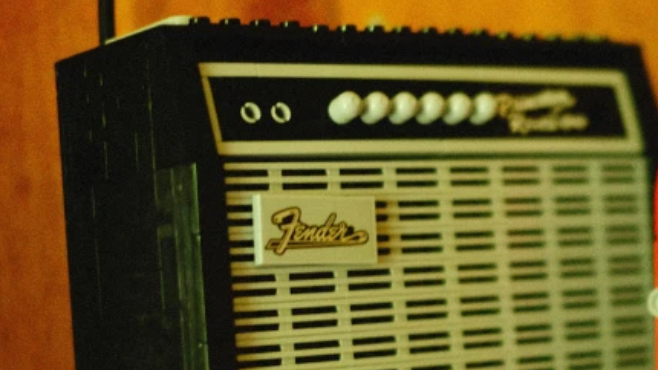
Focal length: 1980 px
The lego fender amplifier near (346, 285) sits 40.2 centimetres from the camera.
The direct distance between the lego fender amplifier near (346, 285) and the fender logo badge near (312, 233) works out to 1.4 centimetres.
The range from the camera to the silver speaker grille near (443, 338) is 41.5 centimetres.
